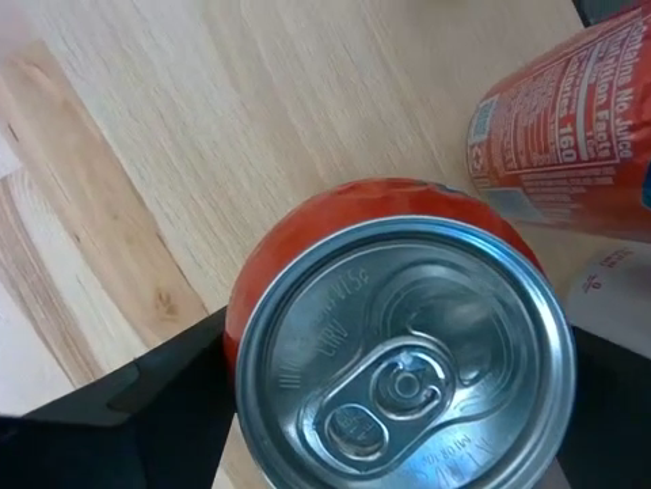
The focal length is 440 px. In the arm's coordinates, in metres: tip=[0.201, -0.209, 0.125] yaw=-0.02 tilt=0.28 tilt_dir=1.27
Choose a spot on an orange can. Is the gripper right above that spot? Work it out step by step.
Orange can: at (399, 360)
Spot straight below the gripper: (382, 325)
Gap right in the picture ≈ -0.002 m
Gap up in the picture ≈ 0.002 m
Picture right, in the arm's axes = (cos(yaw), sin(yaw)) = (cos(-0.02), sin(-0.02)) = (1.000, -0.020)
Picture up, in the arm's axes = (-sin(yaw), cos(yaw)) = (0.020, 1.000)
Move = gap right × picture right + gap up × picture up = -0.002 × (1.000, -0.020) + 0.002 × (0.020, 1.000) = (-0.002, 0.002) m
Target = tip + move = (0.201, -0.209) + (-0.002, 0.002) = (0.199, -0.207) m
Length of the move = √((-0.002)² + 0.002²) = 0.003 m
Lined up (within 0.02 m)? 0.003 < 0.02, so yes
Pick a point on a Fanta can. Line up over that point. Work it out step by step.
Fanta can: at (638, 136)
Spot straight below the gripper: (382, 325)
Gap right in the picture ≈ 0.046 m
Gap up in the picture ≈ 0.043 m
Picture right, in the arm's axes = (cos(yaw), sin(yaw)) = (cos(-0.02), sin(-0.02)) = (1.000, -0.020)
Picture up, in the arm's axes = (-sin(yaw), cos(yaw)) = (0.020, 1.000)
Move = gap right × picture right + gap up × picture up = 0.046 × (1.000, -0.020) + 0.043 × (0.020, 1.000) = (0.047, 0.042) m
Target = tip + move = (0.201, -0.209) + (0.047, 0.042) = (0.248, -0.167) m
Length of the move = √(0.047² + 0.042²) = 0.063 m
Lined up to begin with (within 0.02 m)? 0.063 ≥ 0.02, so no
